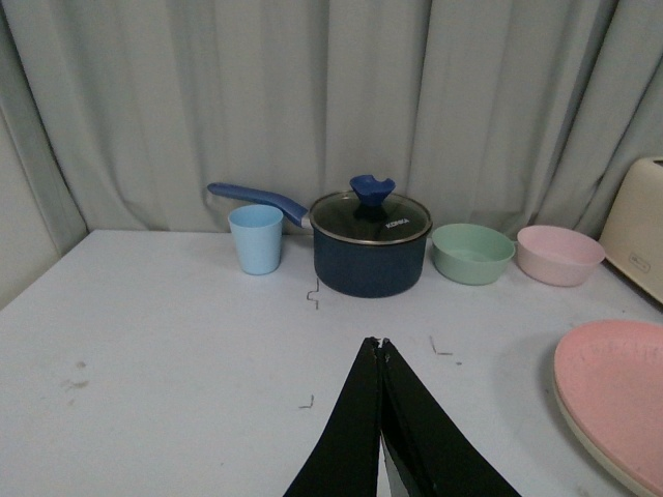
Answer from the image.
Input: Taking depth into account, what's the distance between the surface at <135, 266> and the surface at <384, 211>?
(A) 379 mm (B) 252 mm (C) 861 mm (D) 572 mm
Output: (A) 379 mm
Input: Guess how far the surface at <512, 307> is from the lens.
(A) 558 mm (B) 973 mm
Output: (A) 558 mm
Input: Is it the case that the surface at <244, 338> lies farther from the camera than the surface at <384, 211>?
(A) No (B) Yes
Output: (A) No
